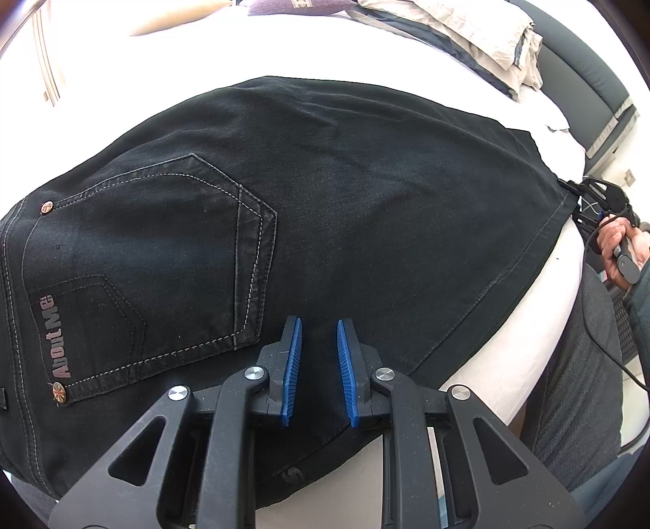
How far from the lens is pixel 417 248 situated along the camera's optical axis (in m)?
0.15

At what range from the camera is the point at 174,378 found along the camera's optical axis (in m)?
0.10

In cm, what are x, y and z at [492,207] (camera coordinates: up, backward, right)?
(5.0, -17.8, 15.2)

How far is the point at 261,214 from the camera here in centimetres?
12.9

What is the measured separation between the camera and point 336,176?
0.15m

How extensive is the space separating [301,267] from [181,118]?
142 millimetres

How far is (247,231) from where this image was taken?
0.13m

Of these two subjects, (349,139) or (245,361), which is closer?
(245,361)

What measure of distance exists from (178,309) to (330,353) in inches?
3.08

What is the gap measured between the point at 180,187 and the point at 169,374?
100 mm

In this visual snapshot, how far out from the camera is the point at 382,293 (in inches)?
5.30

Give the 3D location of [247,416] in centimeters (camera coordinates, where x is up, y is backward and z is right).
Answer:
(-4.1, -5.7, -1.9)

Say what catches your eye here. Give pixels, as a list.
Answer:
- white bed (325, 53)

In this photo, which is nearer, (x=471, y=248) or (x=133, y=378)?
(x=133, y=378)

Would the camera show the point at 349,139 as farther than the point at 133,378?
Yes

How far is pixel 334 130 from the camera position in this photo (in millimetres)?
164

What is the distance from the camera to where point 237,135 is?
0.467ft

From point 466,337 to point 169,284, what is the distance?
175 millimetres
